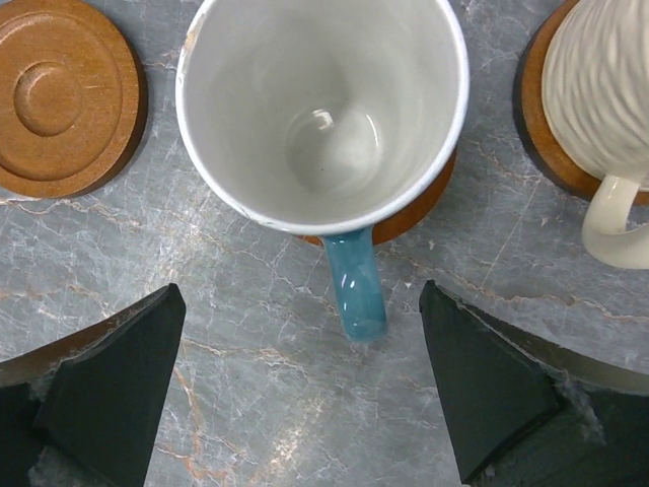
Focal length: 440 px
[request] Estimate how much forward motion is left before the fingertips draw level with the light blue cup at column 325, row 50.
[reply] Approximately 0.078 m
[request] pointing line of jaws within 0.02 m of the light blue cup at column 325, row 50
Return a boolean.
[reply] False
